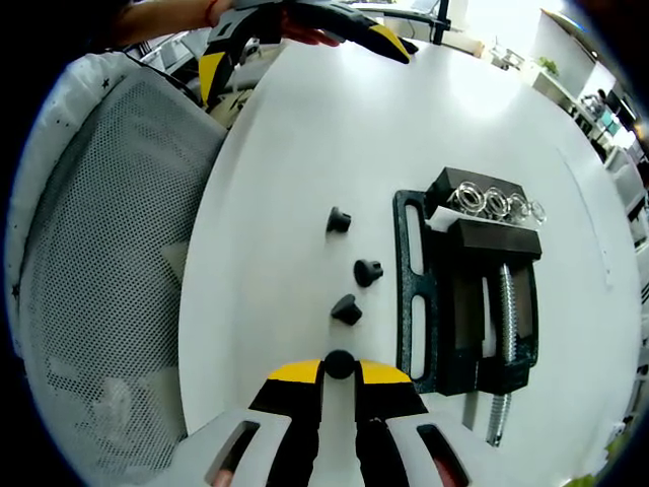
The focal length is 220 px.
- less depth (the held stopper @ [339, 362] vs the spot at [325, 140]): the held stopper @ [339, 362]
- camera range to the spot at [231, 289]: 147 mm
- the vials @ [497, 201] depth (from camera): 108 mm
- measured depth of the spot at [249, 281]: 148 mm
